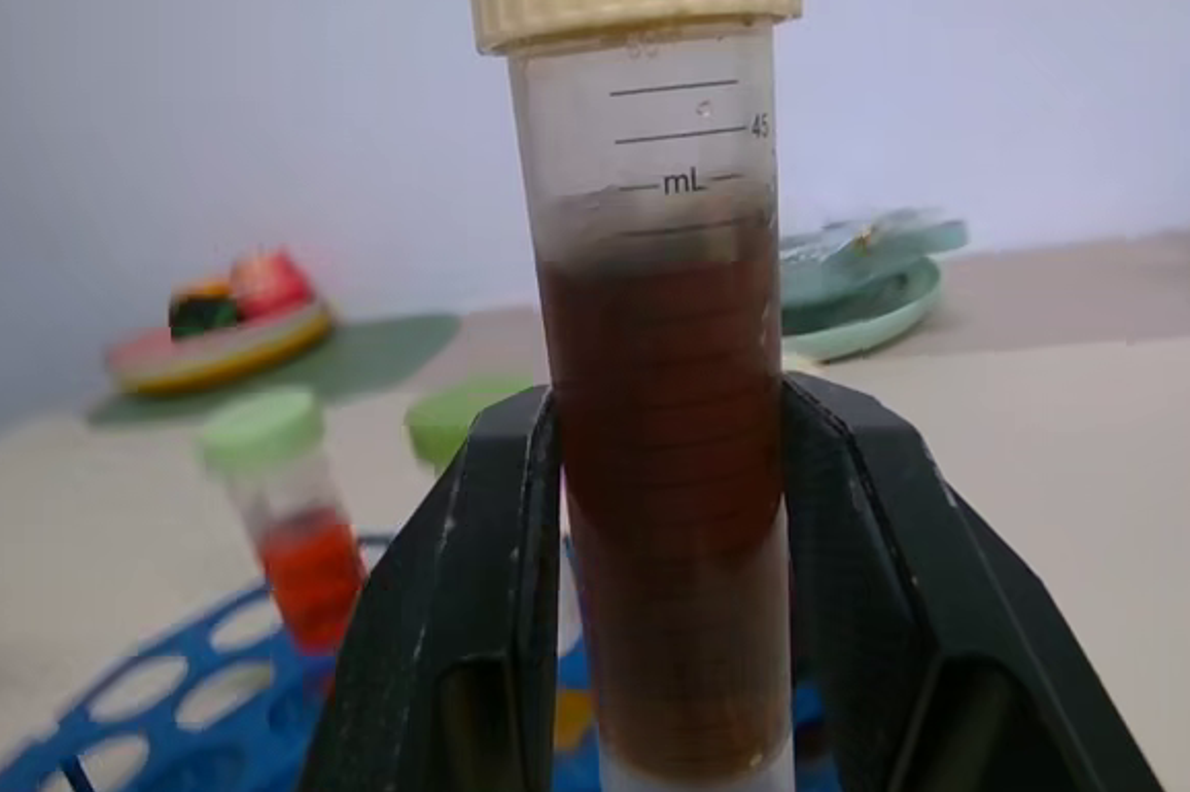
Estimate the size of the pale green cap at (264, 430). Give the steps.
True size ≈ 3.5 cm
Endpoints: (200, 452), (321, 412)
Size in pixels = √((321 - 200)² + (452 - 412)²) = 127 px
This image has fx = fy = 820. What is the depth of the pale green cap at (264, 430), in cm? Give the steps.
Distance = focal length · true size / size in pixels = 820 · 3.5 / 127 = 22.6 cm
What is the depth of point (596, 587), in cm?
9.9
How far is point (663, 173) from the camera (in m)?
0.08
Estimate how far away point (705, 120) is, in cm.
8.0
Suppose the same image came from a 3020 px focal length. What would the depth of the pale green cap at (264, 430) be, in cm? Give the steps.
Distance = focal length · true size / size in pixels = 3020 · 3.5 / 127 = 83.2 cm
